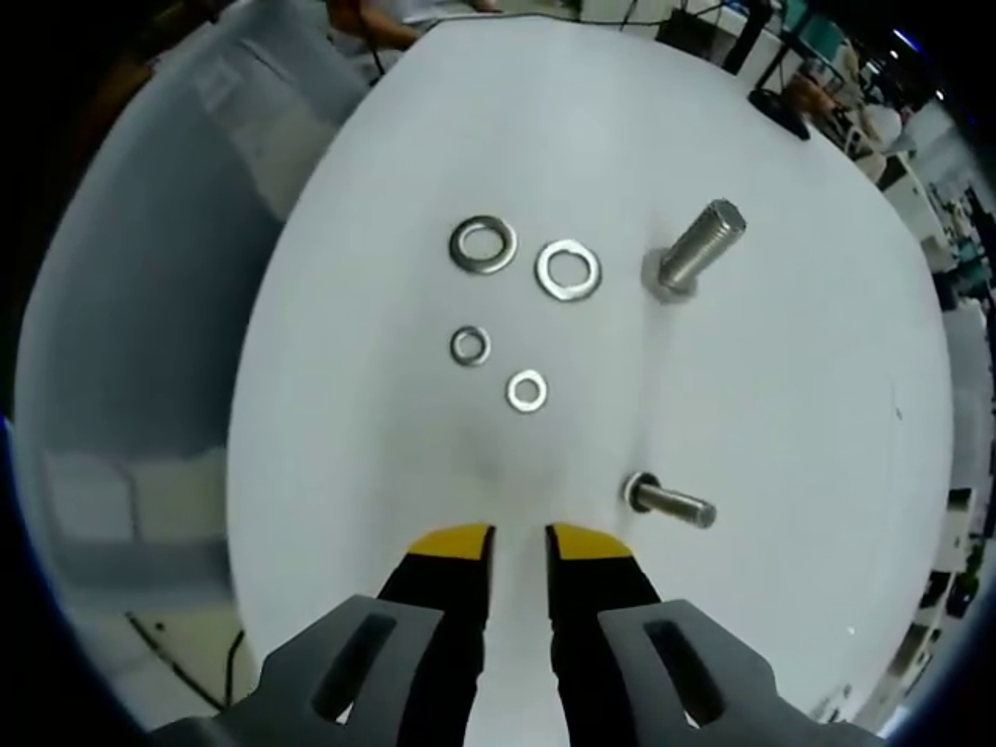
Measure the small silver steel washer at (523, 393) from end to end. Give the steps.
True span ≈ 1.9 cm
Endpoints: (508, 401), (546, 382)
Span in pixels = sqrt((546 - 508)^2 + (401 - 382)^2) = 42 px
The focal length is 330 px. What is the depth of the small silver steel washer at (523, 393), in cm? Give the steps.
Distance = focal length * true span / span in pixels = 330 * 1.9 / 42 = 14.9 cm
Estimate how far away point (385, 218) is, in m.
0.164
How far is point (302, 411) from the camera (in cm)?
14.6
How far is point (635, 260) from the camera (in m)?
0.163
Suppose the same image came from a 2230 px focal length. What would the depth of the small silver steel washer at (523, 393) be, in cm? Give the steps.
Distance = focal length * true span / span in pixels = 2230 * 1.9 / 42 = 100.9 cm
